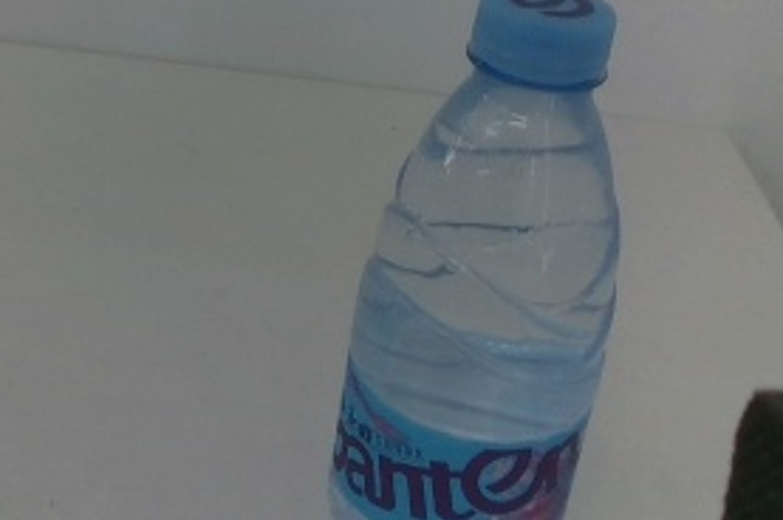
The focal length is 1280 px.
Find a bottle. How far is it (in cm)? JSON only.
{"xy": [484, 298], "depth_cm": 30.4}
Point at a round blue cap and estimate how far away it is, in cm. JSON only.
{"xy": [541, 35], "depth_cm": 28.0}
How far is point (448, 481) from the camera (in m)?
0.319
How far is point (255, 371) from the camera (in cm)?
43.3
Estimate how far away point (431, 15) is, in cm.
64.0
